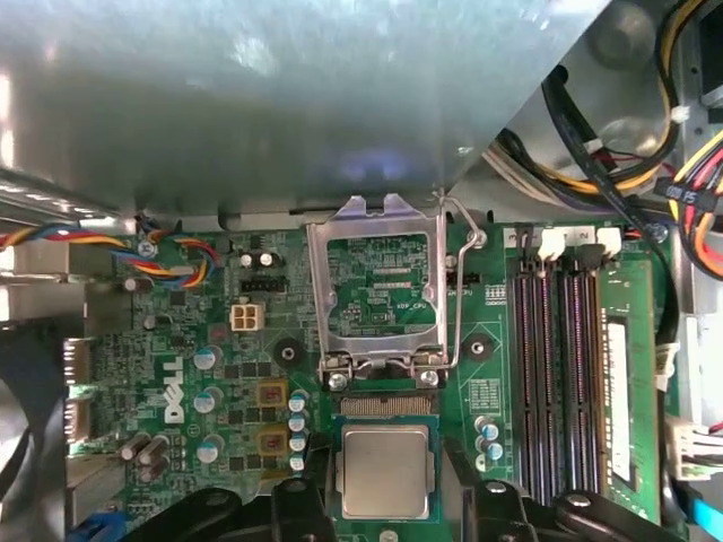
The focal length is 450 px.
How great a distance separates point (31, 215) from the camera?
157 mm

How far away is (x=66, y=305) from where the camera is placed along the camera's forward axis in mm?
148

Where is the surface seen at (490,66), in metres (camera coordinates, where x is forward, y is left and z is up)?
(0.069, -0.020, 0.033)

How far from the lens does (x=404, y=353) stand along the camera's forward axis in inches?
6.71

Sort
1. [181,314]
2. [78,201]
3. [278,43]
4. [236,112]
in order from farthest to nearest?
[181,314] > [78,201] > [236,112] > [278,43]

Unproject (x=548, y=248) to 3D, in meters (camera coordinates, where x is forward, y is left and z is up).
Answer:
(0.162, -0.068, 0.010)

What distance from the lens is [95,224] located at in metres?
0.185

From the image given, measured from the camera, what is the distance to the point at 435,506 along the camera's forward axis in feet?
0.505

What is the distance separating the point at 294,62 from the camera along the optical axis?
66 millimetres

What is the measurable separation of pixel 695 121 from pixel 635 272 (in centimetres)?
8.9

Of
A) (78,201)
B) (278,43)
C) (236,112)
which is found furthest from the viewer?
(78,201)

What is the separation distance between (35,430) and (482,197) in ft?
0.570

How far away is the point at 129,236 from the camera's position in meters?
0.180

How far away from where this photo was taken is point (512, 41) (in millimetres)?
62

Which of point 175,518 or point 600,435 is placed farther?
point 600,435

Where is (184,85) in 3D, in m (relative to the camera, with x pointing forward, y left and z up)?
(0.072, 0.029, 0.031)

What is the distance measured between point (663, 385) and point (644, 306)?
0.039 m

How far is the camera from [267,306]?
0.583ft

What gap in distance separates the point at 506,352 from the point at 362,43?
144 mm

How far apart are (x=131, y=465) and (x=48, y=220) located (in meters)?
0.100

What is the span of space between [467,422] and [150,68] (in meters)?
0.159

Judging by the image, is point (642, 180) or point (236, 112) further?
point (642, 180)

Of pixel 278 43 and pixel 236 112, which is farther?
pixel 236 112
